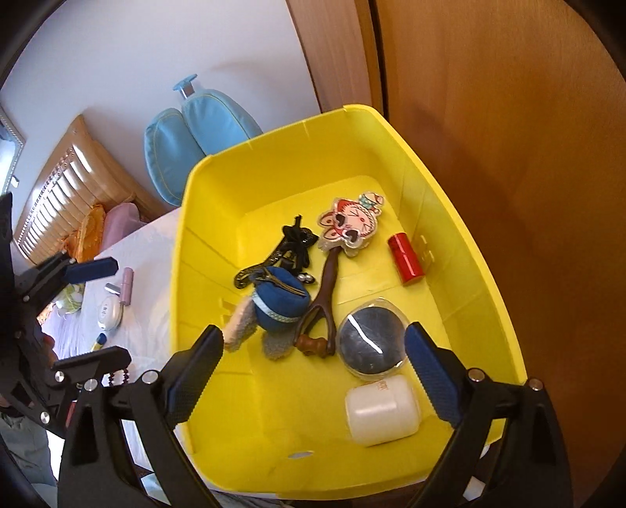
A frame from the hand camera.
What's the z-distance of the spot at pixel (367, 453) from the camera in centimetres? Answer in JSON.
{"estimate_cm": 15}

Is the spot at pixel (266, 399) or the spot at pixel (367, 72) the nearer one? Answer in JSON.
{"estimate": "spot at pixel (266, 399)"}

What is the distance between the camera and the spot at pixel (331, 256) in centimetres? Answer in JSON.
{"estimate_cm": 27}

